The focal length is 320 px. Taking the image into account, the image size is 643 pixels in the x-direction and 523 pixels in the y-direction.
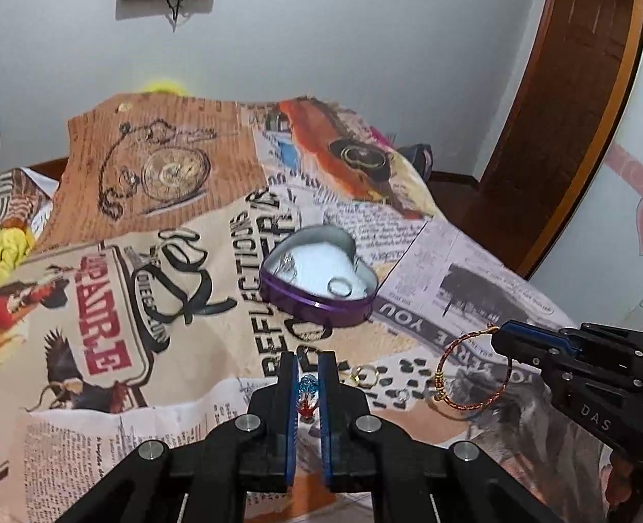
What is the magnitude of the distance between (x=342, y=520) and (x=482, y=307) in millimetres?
255

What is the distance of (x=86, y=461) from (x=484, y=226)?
6.724ft

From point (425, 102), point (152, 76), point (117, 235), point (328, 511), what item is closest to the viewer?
point (328, 511)

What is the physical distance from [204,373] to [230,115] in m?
0.692

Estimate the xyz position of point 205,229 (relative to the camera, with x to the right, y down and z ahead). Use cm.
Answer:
(-13.7, -4.0, 35.7)

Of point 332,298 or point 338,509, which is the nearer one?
point 338,509

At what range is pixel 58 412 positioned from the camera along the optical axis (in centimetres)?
14.4

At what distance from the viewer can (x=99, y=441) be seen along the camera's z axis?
14.2 cm

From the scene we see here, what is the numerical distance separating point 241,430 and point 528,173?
2.176 m

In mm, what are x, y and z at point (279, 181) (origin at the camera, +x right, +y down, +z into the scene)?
(-68, -133, 510)

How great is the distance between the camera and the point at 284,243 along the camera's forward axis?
0.946ft

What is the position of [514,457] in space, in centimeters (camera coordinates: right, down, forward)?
(13.9, 13.4, 16.0)

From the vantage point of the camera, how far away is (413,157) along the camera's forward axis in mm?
1558

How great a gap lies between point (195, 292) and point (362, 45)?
4.957ft

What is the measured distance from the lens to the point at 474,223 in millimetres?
1772

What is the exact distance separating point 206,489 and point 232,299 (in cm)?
21.3

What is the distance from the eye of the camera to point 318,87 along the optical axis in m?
1.374

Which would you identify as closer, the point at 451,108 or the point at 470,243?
the point at 470,243

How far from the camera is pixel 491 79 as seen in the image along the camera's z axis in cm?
157.5

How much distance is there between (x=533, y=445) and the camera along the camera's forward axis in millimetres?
173

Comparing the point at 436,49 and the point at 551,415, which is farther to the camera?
the point at 436,49

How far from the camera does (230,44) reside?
1.083 m

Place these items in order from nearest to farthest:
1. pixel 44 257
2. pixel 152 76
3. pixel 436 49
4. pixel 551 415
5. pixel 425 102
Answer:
pixel 551 415, pixel 44 257, pixel 152 76, pixel 436 49, pixel 425 102
